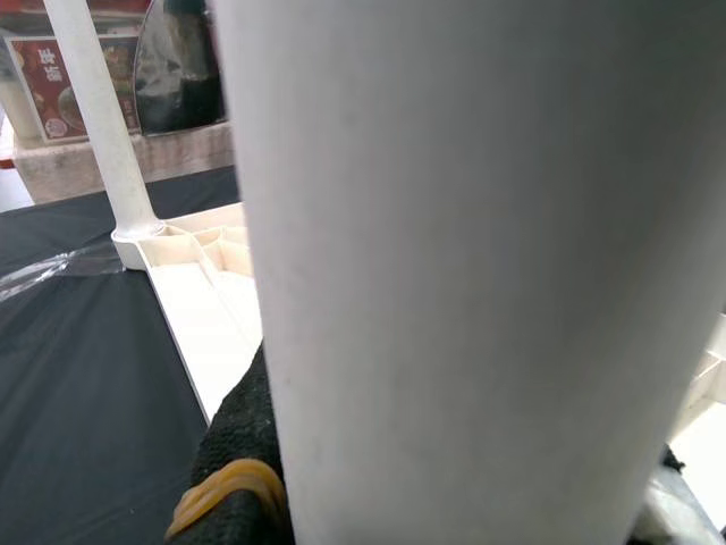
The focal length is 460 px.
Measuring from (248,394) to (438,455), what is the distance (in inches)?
1.24

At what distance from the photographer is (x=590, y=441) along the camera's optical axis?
6.5 centimetres

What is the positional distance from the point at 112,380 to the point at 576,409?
0.309 meters

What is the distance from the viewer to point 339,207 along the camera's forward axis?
0.056 m

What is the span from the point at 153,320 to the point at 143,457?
12.5 centimetres

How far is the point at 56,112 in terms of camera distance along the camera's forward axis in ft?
3.011

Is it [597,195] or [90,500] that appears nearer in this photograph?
[597,195]

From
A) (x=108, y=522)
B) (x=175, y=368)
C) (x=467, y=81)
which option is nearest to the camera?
(x=467, y=81)

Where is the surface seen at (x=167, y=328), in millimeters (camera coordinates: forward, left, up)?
(342, 146, -45)

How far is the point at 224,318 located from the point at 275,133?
295 mm

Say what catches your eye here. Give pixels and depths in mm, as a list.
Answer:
- leg (454, 260): 52 mm

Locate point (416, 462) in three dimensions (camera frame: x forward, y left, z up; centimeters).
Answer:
(6.5, -0.8, -2.8)

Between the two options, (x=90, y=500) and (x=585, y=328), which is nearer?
(x=585, y=328)

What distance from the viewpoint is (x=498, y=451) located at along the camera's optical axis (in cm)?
6.5

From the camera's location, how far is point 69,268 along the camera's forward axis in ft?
1.368

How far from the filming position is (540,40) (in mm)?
51

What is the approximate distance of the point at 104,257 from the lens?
43.4cm

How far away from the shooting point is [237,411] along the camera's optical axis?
2.83 inches
